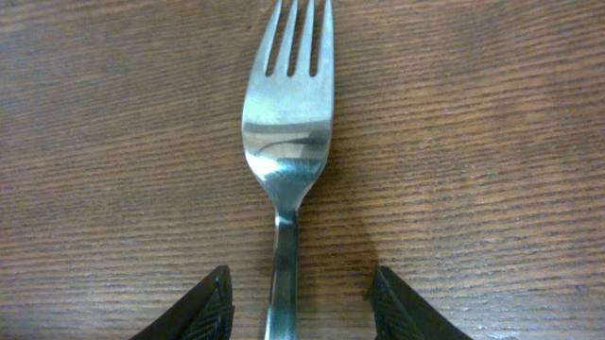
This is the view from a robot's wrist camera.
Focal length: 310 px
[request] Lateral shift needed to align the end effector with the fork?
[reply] Left 0.3 centimetres.
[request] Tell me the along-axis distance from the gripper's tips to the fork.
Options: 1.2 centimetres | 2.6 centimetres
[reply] 2.6 centimetres
